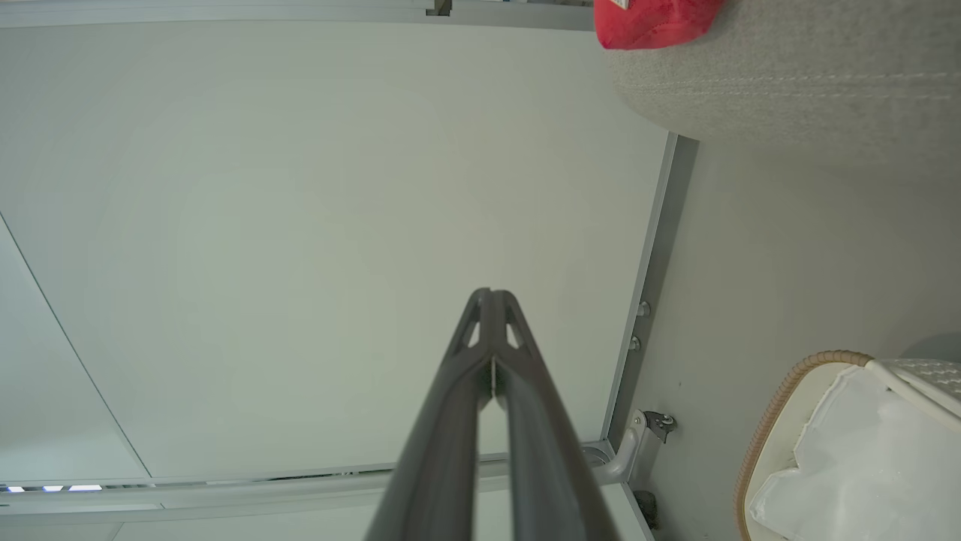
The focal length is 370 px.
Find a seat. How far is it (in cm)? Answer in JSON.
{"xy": [788, 81], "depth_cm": 16.8}
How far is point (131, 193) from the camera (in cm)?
60.8
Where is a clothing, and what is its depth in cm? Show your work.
Pixel: (649, 22)
Opposite edges: (595, 25), (710, 25)
Size in pixels = 710 − 595 = 115 px
Physical size ≈ 6.2 cm
Distance = focal length × physical size ÷ size in pixels = 370 × 6.2 ÷ 115 = 19.9 cm
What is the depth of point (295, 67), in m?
0.552
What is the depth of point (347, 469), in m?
1.010
